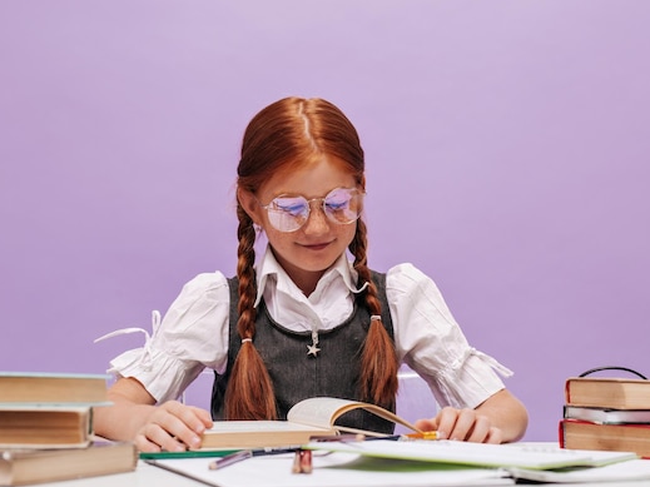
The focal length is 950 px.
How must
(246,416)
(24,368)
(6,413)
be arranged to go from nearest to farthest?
(6,413) → (246,416) → (24,368)

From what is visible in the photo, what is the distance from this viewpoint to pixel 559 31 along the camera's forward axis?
249cm

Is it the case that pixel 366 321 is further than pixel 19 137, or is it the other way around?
pixel 19 137

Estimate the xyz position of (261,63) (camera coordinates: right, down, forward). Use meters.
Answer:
(-0.16, -0.45, 2.37)

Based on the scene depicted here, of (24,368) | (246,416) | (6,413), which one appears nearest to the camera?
(6,413)

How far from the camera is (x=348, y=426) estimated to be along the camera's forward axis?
4.87 feet

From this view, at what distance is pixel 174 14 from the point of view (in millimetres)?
2378

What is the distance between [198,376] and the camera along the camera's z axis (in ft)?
5.19

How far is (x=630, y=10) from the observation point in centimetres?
250

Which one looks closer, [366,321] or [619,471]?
[619,471]

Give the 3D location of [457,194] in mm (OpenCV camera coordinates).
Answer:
(332, -122, 2394)

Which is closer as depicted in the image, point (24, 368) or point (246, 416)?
point (246, 416)

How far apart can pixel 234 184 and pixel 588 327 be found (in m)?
1.12

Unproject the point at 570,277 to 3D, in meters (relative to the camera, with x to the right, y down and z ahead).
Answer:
(0.61, 0.08, 2.37)

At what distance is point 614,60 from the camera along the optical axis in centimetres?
248

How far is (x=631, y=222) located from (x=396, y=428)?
103cm

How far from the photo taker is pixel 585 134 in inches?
96.3

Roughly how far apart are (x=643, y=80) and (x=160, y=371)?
1.59 meters

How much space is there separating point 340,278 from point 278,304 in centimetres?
11

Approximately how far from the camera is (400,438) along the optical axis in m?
0.92

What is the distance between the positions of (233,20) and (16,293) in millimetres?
851

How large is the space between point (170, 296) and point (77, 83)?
562 millimetres

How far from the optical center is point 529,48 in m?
2.48
